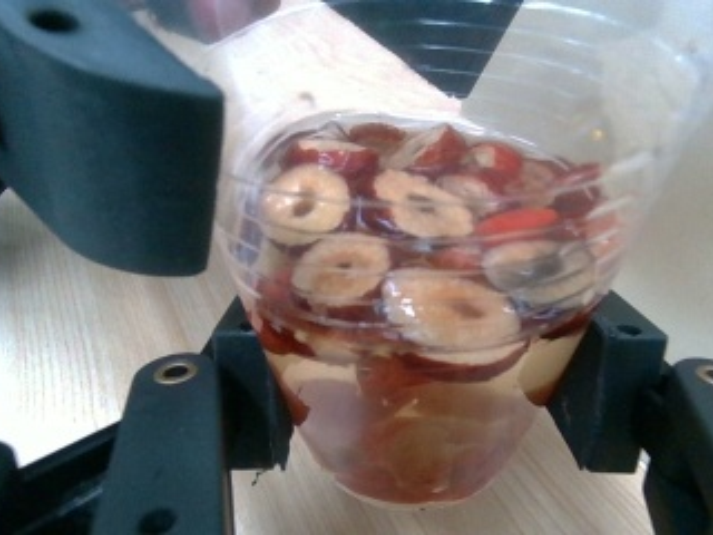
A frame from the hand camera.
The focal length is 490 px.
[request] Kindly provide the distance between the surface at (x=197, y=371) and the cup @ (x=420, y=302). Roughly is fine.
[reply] around 34 millimeters
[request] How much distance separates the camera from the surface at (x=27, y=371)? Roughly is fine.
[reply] around 165 millimeters
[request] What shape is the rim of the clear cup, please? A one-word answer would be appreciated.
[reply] Round
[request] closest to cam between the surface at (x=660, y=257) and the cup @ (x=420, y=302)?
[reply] the cup @ (x=420, y=302)
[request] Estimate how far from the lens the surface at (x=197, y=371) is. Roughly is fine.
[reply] around 72 millimeters
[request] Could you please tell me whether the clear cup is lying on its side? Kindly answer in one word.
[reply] No
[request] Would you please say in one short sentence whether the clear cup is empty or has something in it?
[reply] The clear cup has liquid and sliced pieces in it.
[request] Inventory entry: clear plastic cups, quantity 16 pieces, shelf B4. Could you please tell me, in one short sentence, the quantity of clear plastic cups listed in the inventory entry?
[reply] The listed quantity is 16 pieces.
